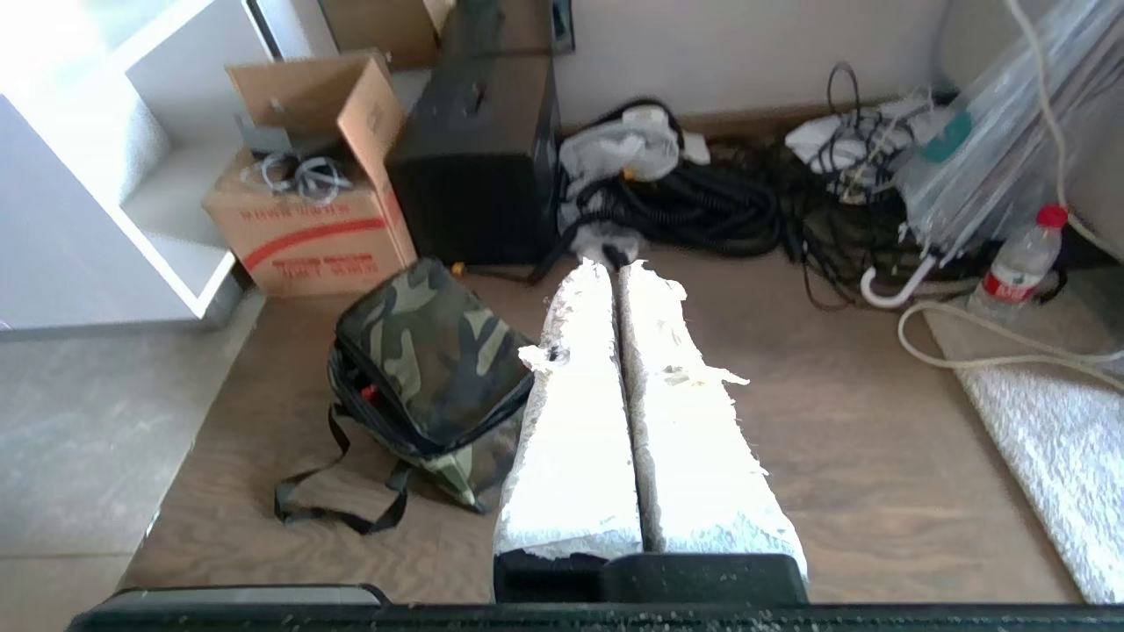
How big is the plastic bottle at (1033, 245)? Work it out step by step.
Actual size ~ 19.5 cm
Opposite edges: (986, 317), (1060, 206)
Apparent size = sqrt((1060 - 986)**2 + (317 - 206)**2) = 133 px
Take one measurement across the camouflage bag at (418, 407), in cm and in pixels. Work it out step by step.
Actual size ~ 35.0 cm
Opposite edges: (373, 532), (463, 286)
Apparent size = sqrt((463 - 373)**2 + (532 - 286)**2) = 262 px
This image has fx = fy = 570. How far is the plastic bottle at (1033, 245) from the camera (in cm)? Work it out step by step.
Depth = focal length * actual size / apparent size = 570 * 19.5 / 133 = 83.6 cm
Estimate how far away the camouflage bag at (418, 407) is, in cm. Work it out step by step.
Depth = focal length * actual size / apparent size = 570 * 35.0 / 262 = 76.1 cm
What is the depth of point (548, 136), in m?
1.05
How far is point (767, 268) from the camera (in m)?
1.03
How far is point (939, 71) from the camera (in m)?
1.21
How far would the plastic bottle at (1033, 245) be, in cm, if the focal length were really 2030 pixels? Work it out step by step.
Depth = focal length * actual size / apparent size = 2030 * 19.5 / 133 = 297.6 cm
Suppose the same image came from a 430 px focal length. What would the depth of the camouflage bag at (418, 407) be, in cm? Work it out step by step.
Depth = focal length * actual size / apparent size = 430 * 35.0 / 262 = 57.4 cm
